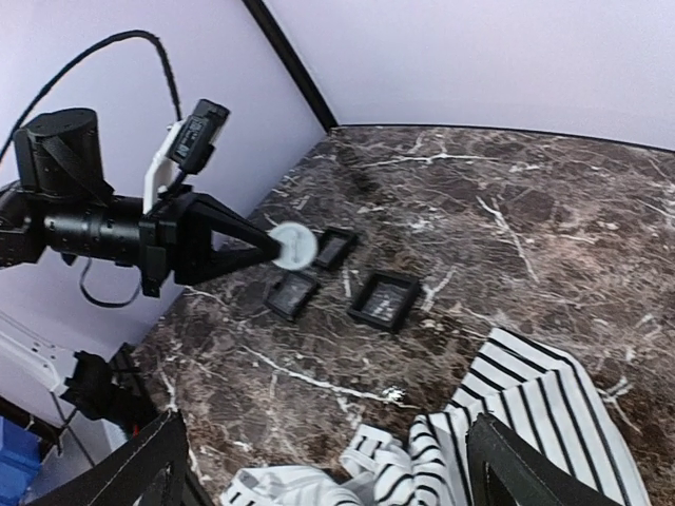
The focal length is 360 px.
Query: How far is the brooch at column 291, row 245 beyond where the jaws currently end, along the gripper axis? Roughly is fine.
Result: 19cm
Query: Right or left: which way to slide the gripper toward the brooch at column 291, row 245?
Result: left
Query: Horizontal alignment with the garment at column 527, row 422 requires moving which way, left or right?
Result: right
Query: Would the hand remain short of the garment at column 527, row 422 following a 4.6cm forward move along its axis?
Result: yes
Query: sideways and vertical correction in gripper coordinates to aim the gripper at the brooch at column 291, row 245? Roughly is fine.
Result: left by 3cm, down by 3cm
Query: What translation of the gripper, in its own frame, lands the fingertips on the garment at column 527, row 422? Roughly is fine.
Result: right by 18cm, down by 16cm, forward by 11cm
